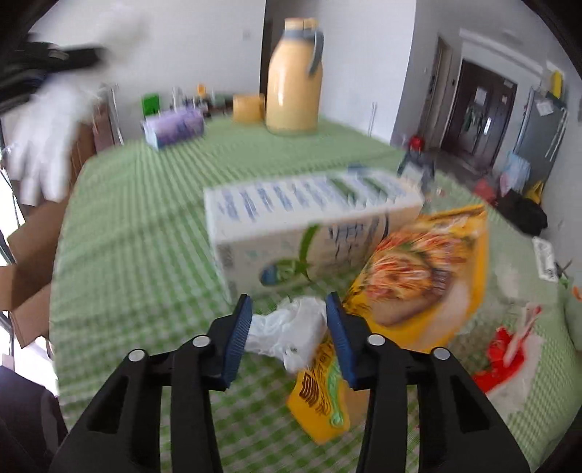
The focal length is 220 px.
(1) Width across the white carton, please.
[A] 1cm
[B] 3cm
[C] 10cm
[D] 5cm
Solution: [C]
